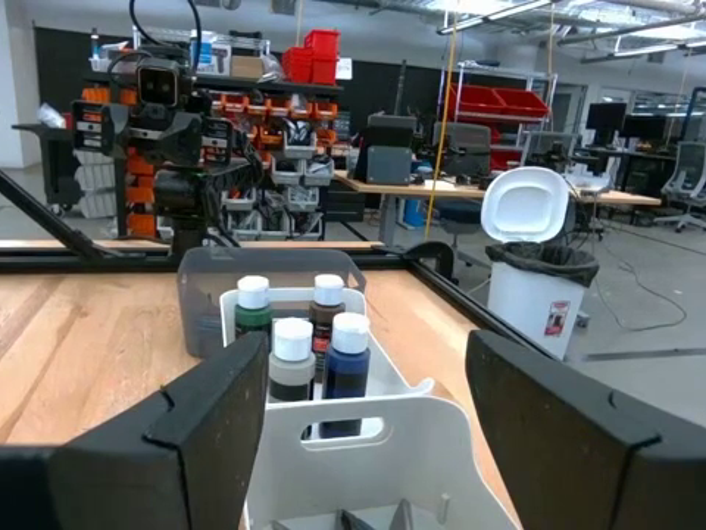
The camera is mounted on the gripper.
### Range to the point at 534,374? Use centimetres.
8 centimetres

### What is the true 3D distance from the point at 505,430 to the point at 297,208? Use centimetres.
233 centimetres

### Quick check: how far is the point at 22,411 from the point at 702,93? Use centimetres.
673 centimetres

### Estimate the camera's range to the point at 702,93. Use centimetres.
540 centimetres

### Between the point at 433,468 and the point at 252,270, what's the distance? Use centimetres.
34 centimetres

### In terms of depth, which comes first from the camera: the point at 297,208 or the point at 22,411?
the point at 22,411

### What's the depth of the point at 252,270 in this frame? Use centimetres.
57 centimetres

